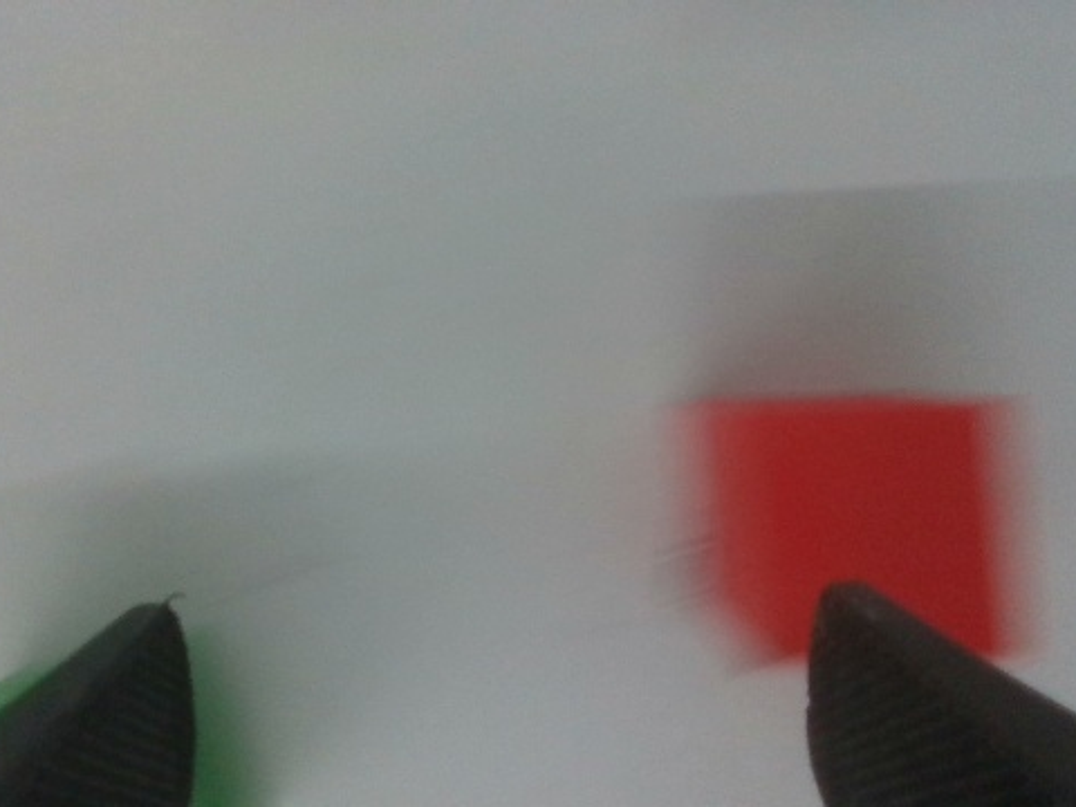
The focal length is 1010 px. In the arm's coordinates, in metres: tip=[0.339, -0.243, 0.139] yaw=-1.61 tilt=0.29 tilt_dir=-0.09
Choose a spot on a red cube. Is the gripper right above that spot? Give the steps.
Red cube: pixel (855, 527)
Going straight down, the gripper lands at: (485, 494)
Gap right in the picture ≈ 0.066 m
Gap up in the picture ≈ 0.003 m
Picture right, in the arm's axes = (cos(yaw), sin(yaw)) = (cos(-1.61), sin(-1.61)) = (-0.039, -0.999)
Picture up, in the arm's axes = (-sin(yaw), cos(yaw)) = (0.999, -0.039)
Move = gap right × picture right + gap up × picture up = 0.066 × (-0.039, -0.999) + 0.003 × (0.999, -0.039) = (0.000, -0.066) m
New position = tip + move = (0.339, -0.243) + (0.000, -0.066) = (0.339, -0.309) m
Length of the move = √(0.000² + (-0.066)²) = 0.066 m
Lined up (within 0.02 m)? 0.066 ≥ 0.02, so no
